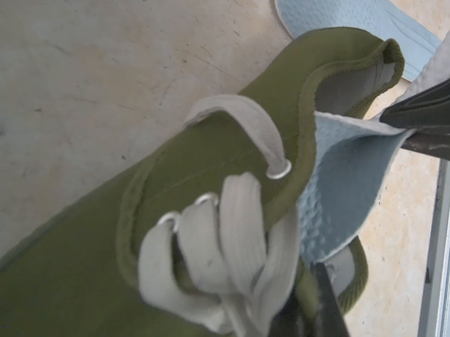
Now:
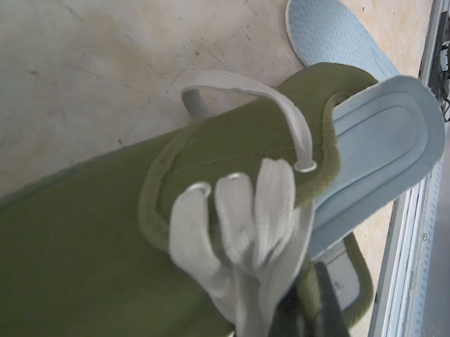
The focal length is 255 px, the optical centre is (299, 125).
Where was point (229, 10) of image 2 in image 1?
[212, 9]
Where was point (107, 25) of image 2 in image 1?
[94, 53]
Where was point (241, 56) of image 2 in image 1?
[232, 53]
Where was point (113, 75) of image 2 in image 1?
[107, 98]
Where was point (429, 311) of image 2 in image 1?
out of view
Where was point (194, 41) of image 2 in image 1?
[180, 49]
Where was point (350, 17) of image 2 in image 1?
out of view
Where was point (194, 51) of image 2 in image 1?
[181, 59]
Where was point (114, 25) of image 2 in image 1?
[100, 53]
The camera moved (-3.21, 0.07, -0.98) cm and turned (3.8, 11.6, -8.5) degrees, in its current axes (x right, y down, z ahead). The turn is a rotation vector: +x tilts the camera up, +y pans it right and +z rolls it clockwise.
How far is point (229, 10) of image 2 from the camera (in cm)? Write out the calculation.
Match in image 1: (212, 9)
Lens distortion: small, but non-square pixels can throw off triangulation
Estimated depth ≈ 15.9 cm
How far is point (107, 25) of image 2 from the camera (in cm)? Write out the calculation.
Match in image 1: (94, 53)
Lens distortion: small, but non-square pixels can throw off triangulation
Estimated depth ≈ 11.4 cm
